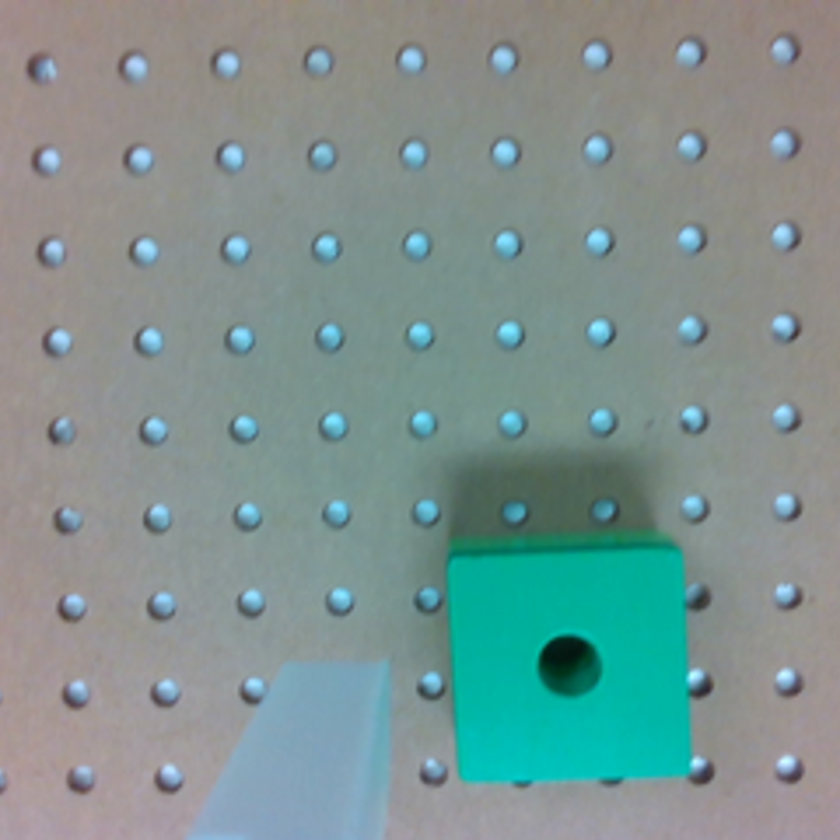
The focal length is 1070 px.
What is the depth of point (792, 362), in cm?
29.8
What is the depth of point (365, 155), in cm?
29.5
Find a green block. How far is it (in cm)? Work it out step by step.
Pixel: (568, 624)
Endpoints: (564, 536), (574, 777)
Span in the image = √((574 - 564)² + (777 - 536)²) = 241 px
Actual span ≈ 6.1 cm
Distance = focal length × actual span / span in the image = 1070 × 6.1 / 241 = 27.1 cm
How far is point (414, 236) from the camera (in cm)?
29.8
